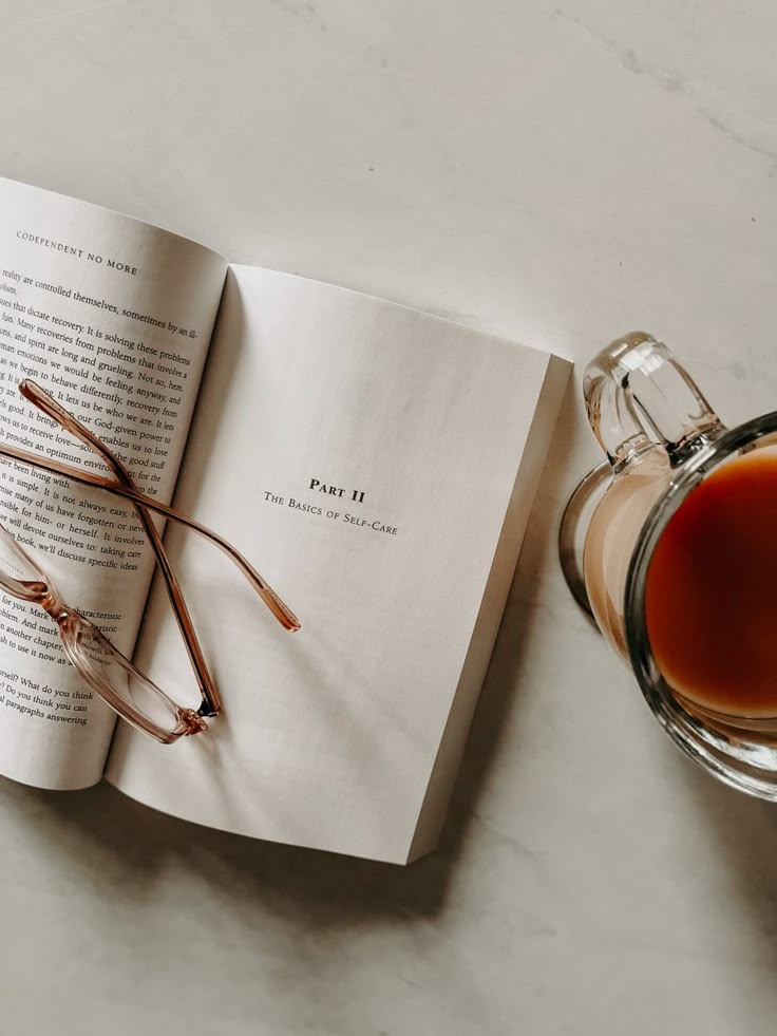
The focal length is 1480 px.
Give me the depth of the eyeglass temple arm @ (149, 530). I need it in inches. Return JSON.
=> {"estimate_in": 21.8}
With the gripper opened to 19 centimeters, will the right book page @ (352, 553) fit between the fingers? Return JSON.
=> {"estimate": true}
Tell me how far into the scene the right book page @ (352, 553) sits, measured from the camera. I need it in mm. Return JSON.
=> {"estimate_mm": 553}
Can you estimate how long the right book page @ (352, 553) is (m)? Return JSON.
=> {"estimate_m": 0.206}
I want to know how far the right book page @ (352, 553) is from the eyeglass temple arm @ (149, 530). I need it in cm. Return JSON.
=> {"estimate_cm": 7.7}
